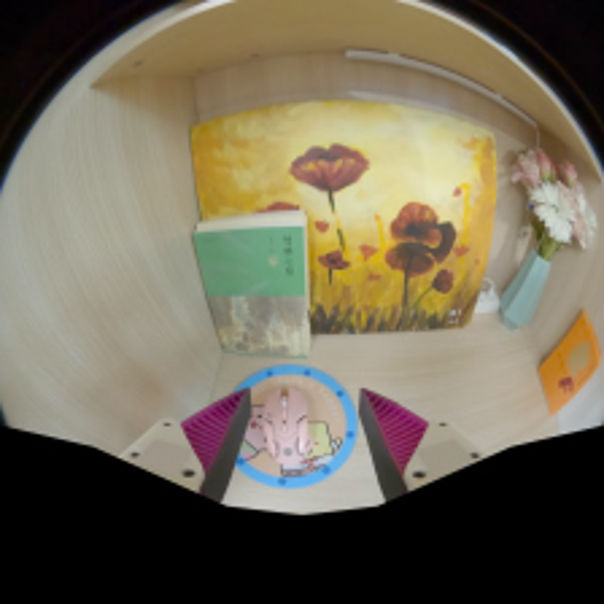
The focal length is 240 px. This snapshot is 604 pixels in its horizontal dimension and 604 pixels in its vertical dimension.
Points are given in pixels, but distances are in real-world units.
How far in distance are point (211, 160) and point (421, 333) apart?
0.484 m

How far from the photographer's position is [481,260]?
1.070 ft

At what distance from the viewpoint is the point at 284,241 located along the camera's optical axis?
31.1cm

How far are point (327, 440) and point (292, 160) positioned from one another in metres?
0.408

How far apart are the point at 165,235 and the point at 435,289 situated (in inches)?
16.92

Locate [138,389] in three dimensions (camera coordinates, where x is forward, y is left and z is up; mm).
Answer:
(199, 181, -98)

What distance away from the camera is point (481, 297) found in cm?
43.2

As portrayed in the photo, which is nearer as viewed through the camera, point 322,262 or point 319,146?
point 319,146

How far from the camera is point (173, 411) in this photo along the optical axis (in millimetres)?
258

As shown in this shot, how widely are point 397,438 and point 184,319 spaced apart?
310 mm

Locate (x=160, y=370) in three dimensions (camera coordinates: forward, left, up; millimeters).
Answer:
(244, 176, -86)

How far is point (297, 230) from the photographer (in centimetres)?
30.1

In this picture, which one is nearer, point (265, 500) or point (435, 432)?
point (435, 432)

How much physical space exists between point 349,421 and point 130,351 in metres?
0.313

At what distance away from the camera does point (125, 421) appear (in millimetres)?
164

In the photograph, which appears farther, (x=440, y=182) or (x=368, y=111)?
(x=440, y=182)

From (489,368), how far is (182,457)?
1.646 ft

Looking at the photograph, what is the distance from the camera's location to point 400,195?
0.296m

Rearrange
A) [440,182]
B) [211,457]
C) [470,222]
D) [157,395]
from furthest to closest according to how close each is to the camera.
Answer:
[470,222], [440,182], [157,395], [211,457]

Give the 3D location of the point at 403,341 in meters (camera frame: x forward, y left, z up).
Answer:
(0.419, -0.192, -0.076)

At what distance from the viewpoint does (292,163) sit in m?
0.290

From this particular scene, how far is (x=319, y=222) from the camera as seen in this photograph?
0.334 m

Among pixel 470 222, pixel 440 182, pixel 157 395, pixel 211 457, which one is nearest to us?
pixel 211 457
